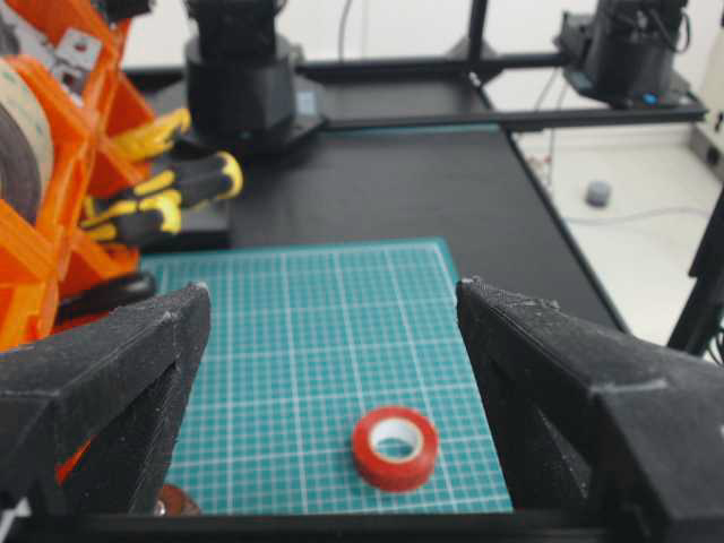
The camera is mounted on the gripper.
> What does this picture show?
A wrist-camera view shows two dark gripper fingers over a dark table with a gridded mat, a red ring-shaped roll, and an orange rack with yellow-and-black handled tools beside it.
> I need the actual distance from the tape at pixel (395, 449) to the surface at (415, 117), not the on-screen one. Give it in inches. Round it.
19 in
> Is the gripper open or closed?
The gripper is open.
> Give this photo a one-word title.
Workbench
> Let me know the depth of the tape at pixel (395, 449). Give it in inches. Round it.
21 in, roughly.
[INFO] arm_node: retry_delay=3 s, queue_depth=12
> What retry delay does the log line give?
The retry delay is 3 s.
